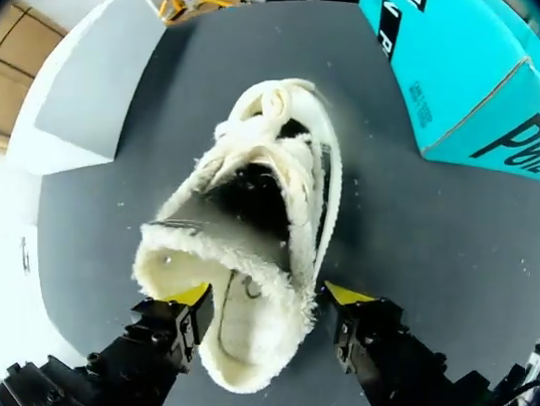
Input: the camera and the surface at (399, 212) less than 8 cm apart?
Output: no
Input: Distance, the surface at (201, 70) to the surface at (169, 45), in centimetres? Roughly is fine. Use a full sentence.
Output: The real-world distance between the surface at (201, 70) and the surface at (169, 45) is approximately 13 cm.
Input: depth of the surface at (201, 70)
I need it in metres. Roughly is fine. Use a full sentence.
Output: The surface at (201, 70) lies at roughly 0.23 m from the camera.
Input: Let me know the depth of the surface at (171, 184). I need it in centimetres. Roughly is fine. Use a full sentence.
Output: Measured from the camera, the surface at (171, 184) is 21 cm away.
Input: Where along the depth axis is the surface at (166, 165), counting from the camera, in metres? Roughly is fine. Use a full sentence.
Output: The distance from the camera to the surface at (166, 165) is 0.21 m.
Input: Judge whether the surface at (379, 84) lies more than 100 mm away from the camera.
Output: yes
